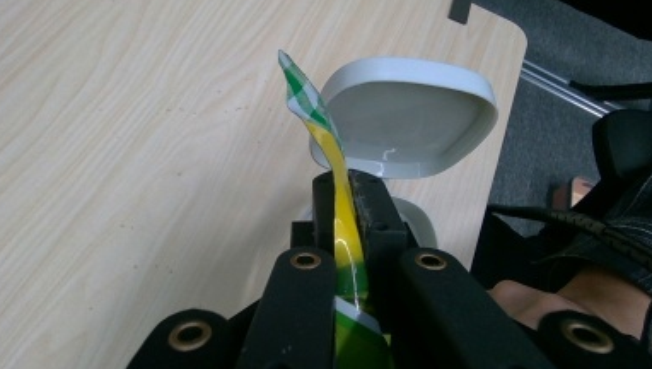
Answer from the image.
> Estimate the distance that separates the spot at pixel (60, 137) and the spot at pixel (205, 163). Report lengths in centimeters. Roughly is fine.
About 11 cm.
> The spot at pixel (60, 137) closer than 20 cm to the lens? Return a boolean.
False
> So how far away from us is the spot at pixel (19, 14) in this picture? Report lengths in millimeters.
About 309 mm.
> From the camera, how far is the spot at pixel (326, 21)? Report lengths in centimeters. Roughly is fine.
About 37 cm.
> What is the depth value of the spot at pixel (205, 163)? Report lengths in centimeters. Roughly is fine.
About 29 cm.
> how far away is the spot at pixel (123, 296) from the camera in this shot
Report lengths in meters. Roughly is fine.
About 0.25 m.
